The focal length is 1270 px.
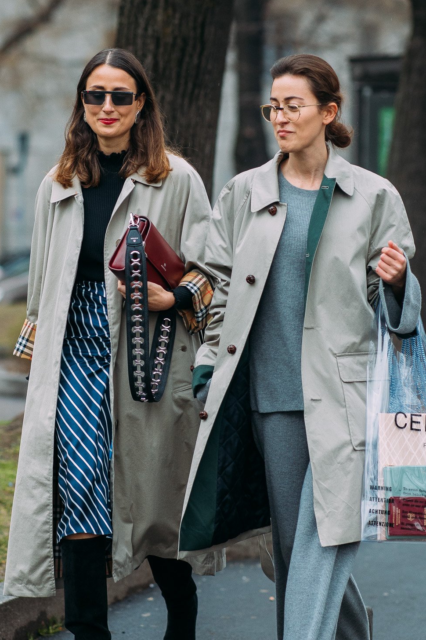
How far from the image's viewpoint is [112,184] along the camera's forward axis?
4.09 m

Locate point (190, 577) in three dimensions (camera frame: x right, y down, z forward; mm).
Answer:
(-75, 867, 4280)

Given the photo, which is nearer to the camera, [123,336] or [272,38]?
[123,336]

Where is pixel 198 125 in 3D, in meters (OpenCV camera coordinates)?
(-0.08, -1.11, 7.29)

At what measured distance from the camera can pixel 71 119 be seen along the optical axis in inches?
164

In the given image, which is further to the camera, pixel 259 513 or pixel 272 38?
pixel 272 38

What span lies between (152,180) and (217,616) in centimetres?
209

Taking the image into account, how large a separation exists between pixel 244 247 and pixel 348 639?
1303 millimetres

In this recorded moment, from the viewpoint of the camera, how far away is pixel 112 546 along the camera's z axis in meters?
3.99

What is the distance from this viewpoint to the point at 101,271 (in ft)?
13.1

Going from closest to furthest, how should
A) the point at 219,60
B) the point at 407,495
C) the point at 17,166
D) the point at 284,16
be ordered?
the point at 407,495 → the point at 219,60 → the point at 284,16 → the point at 17,166

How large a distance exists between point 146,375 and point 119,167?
2.32 feet

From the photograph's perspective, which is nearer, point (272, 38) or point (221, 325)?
point (221, 325)

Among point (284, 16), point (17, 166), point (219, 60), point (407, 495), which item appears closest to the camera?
point (407, 495)

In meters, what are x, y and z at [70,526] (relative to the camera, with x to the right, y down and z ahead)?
(-0.43, 0.63, 3.86)

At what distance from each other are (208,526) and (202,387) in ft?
1.36

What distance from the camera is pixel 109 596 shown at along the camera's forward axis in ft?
17.8

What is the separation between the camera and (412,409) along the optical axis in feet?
11.8

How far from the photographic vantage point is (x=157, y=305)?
3.92 metres

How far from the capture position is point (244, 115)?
17.5 metres

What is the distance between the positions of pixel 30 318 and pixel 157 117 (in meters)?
0.78

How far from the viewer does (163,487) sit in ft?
13.3

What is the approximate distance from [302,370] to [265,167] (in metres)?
0.67
